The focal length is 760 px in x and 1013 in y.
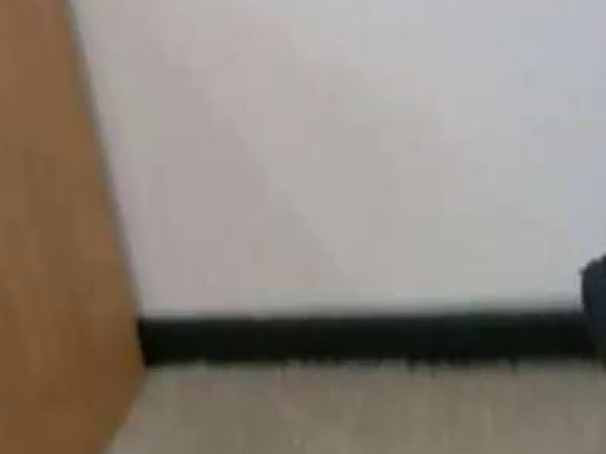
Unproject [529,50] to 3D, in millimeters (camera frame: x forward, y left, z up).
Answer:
(684, -190, 112)

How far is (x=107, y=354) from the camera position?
2.675 ft

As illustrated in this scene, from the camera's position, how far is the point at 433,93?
0.719m

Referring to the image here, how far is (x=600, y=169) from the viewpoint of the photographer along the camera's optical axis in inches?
27.72

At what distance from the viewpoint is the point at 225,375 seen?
0.862 m

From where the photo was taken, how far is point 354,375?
819 millimetres

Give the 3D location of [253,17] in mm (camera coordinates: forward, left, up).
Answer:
(737, 51, 151)

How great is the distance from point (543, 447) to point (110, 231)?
1.552 ft

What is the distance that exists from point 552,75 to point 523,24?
4.3 cm

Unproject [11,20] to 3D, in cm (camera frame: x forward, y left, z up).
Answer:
(68.9, 27.7, 14.7)

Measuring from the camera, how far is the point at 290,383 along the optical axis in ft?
2.722

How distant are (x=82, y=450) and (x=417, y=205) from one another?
389 mm

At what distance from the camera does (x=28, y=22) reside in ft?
2.344

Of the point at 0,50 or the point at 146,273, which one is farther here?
the point at 146,273

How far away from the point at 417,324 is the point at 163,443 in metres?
0.283

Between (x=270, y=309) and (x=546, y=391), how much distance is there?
0.289 m

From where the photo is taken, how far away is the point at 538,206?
73.1 centimetres

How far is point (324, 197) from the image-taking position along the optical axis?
785mm

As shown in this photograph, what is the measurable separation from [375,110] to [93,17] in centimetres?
30.3

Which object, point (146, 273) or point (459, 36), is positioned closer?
point (459, 36)
